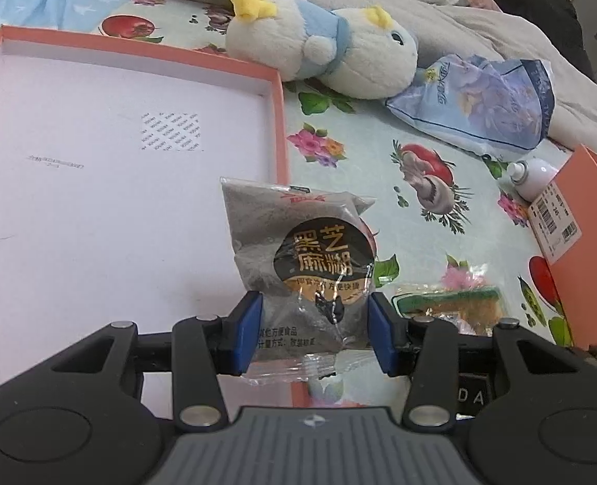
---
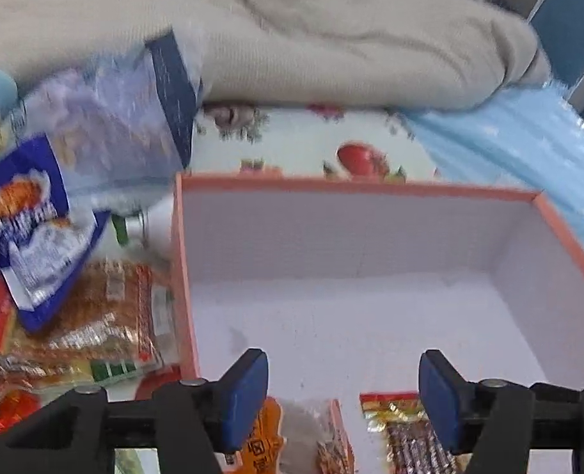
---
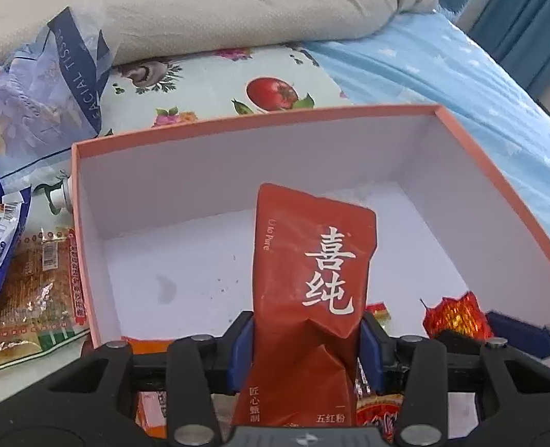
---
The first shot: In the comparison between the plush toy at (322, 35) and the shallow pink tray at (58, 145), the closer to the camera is the shallow pink tray.
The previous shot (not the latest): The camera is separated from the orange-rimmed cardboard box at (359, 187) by thirty-six centimetres.
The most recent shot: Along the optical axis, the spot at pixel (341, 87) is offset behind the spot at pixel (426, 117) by sixteen centimetres.
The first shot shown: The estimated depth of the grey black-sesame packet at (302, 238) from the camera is sixteen centimetres.
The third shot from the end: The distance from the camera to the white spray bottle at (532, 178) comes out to forty-one centimetres.
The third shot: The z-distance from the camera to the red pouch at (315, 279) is fifteen centimetres.
